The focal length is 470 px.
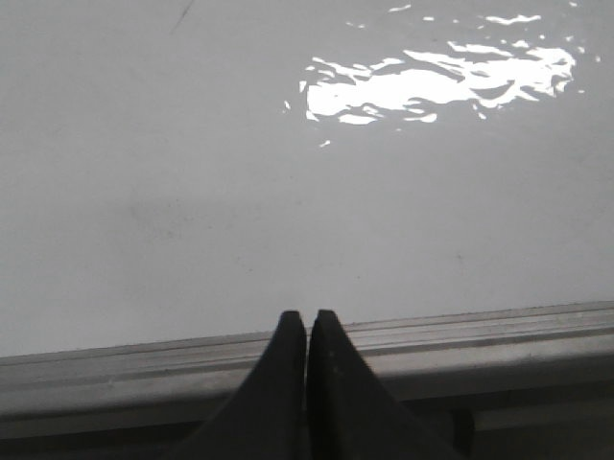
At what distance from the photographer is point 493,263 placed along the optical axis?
176 mm

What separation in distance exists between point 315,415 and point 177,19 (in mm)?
166

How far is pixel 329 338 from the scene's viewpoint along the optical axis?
0.317 feet

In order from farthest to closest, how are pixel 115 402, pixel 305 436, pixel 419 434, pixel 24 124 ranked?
pixel 24 124, pixel 115 402, pixel 305 436, pixel 419 434

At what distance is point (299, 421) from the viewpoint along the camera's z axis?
0.237 feet

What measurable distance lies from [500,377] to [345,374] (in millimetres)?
112

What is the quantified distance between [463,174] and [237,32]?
10.7 cm

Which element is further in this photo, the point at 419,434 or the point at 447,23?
the point at 447,23

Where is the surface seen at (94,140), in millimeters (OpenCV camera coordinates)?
(-83, -28, 187)

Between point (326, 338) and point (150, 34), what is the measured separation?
6.04 inches

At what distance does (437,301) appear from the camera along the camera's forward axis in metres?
0.17

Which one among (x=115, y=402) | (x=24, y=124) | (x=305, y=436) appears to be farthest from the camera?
(x=24, y=124)

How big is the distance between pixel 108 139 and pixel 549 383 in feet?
0.63

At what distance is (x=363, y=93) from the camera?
190mm

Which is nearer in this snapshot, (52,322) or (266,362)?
(266,362)

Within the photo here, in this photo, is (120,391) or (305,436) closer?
(305,436)

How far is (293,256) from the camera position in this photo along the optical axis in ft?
0.58

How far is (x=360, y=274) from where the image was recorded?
17.5 cm

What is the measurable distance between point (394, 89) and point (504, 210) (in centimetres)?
6.3

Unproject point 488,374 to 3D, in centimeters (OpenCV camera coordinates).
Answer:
(6.4, 5.8, 16.9)

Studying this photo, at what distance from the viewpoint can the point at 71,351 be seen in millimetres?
170

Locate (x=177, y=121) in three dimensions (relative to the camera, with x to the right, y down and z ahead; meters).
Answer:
(-0.051, -0.035, 0.187)

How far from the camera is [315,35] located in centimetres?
19.4
